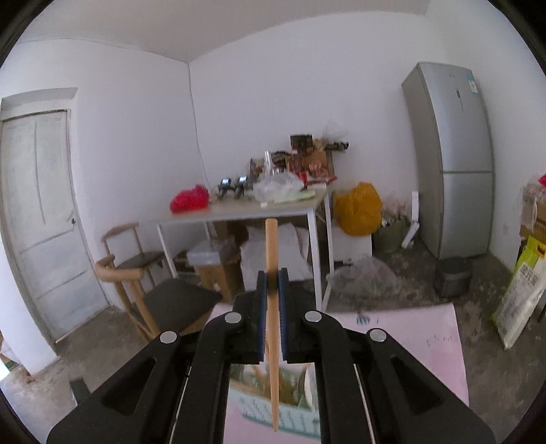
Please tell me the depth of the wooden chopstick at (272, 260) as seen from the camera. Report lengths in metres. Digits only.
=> 0.129
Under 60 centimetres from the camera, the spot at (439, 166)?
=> no
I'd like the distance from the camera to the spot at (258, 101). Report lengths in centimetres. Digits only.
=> 204.9
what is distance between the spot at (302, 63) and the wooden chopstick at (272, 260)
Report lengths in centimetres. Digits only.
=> 241.8
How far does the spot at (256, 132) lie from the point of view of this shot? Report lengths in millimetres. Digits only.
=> 2163
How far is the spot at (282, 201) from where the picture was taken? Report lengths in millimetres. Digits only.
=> 1012
